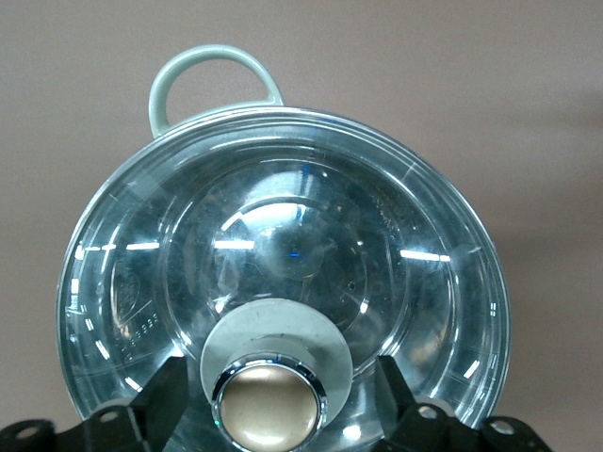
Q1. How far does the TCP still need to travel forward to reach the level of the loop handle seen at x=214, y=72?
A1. ~15.2 cm.

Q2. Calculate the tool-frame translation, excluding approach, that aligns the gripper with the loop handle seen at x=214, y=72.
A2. 6.4 cm left and 17.9 cm up.

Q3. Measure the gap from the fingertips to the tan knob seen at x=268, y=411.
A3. ~2.6 cm.

